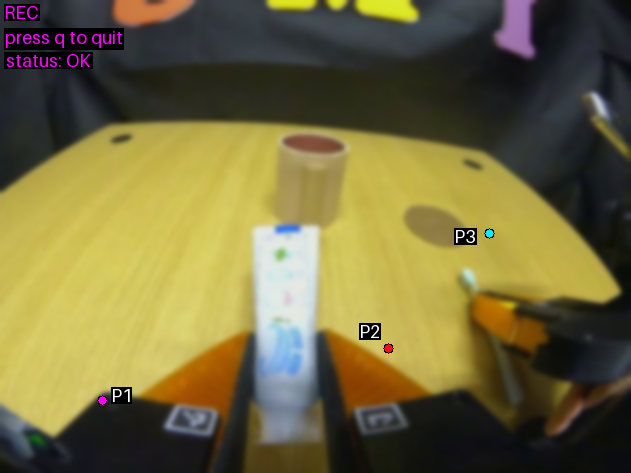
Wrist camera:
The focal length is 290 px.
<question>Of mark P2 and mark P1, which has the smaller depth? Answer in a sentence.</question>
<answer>It's mark P1.</answer>
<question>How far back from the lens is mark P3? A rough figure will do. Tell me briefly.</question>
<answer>Roughly 36 centimeters.</answer>
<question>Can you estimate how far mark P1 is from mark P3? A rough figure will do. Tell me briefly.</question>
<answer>roughly 45 centimeters</answer>
